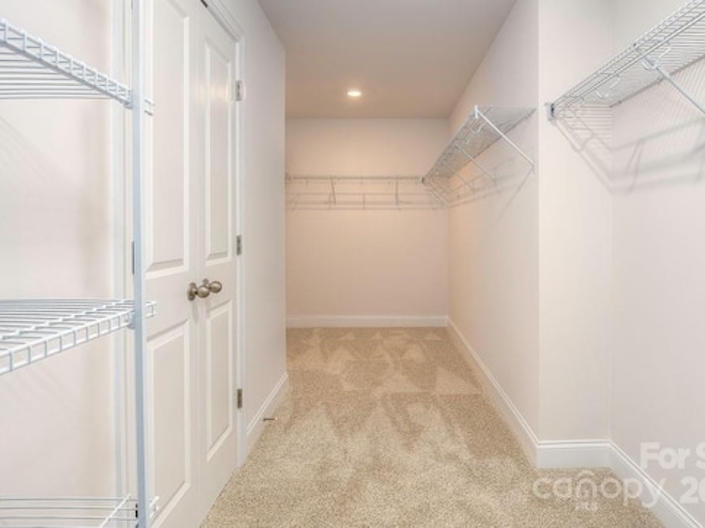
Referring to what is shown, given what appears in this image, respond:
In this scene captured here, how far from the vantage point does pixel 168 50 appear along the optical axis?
1462 mm

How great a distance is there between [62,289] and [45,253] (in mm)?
94

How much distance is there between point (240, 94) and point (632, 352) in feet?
6.97

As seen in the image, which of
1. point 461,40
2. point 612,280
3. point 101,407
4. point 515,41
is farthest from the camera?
point 461,40

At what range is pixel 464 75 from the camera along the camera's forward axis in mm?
3739

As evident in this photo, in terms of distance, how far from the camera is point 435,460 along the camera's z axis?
7.27 ft

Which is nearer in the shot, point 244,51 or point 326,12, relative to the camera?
point 244,51

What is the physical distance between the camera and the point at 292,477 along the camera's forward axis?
6.68 ft

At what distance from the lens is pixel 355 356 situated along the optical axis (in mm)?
4049

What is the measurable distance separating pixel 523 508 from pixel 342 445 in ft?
2.93

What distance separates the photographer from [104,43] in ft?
3.73

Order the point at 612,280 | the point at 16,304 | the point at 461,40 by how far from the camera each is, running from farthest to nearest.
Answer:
the point at 461,40
the point at 612,280
the point at 16,304

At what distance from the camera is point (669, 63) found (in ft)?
5.37

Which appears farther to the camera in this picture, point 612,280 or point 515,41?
point 515,41

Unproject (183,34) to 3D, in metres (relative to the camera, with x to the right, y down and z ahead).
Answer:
(-0.62, -0.83, 1.58)

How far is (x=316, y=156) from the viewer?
5182 millimetres

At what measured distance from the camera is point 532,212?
226cm

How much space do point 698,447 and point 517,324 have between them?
3.27 feet

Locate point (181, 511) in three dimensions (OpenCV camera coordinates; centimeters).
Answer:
(-60, 87, 153)

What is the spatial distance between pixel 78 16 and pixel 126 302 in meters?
0.73

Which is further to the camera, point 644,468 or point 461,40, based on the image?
point 461,40

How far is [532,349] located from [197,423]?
161 centimetres

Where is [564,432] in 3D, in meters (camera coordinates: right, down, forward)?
(0.99, 0.80, 2.17)
